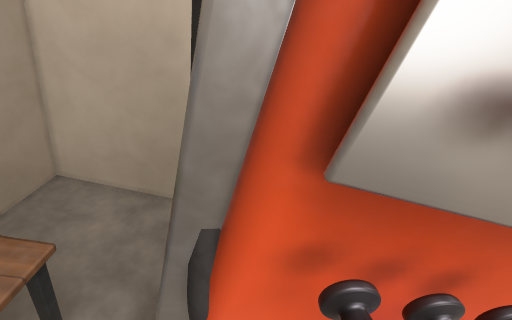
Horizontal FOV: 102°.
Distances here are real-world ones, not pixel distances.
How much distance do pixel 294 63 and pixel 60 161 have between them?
2.575m

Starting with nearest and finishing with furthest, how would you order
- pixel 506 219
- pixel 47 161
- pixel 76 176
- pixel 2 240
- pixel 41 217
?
pixel 506 219
pixel 2 240
pixel 41 217
pixel 47 161
pixel 76 176

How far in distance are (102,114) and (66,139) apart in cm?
44.7

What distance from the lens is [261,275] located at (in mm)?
237

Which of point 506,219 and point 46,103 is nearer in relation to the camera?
point 506,219

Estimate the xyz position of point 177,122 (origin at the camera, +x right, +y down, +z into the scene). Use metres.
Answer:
(-0.670, -0.320, 1.791)

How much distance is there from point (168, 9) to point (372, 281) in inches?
69.79

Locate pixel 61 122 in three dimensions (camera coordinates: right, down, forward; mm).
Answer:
(-1629, -314, 1758)

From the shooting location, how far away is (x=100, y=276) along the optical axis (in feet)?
4.671

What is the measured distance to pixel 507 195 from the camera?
144 mm

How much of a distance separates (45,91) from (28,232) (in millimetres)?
1062

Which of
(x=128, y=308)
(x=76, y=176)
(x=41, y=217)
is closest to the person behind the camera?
(x=128, y=308)

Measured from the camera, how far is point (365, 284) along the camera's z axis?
170mm

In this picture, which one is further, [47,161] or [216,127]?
[47,161]

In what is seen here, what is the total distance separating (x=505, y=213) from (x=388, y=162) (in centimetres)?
11.1

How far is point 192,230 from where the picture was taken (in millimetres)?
246

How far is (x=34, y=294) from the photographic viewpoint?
79.1 centimetres

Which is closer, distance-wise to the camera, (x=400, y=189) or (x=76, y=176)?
(x=400, y=189)

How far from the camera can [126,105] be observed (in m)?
1.705

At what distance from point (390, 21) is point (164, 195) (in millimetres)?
2351

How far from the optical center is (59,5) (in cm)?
136.6

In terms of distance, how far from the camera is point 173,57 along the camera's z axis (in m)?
1.541

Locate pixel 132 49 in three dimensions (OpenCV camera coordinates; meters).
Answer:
(-0.886, -0.793, 1.506)
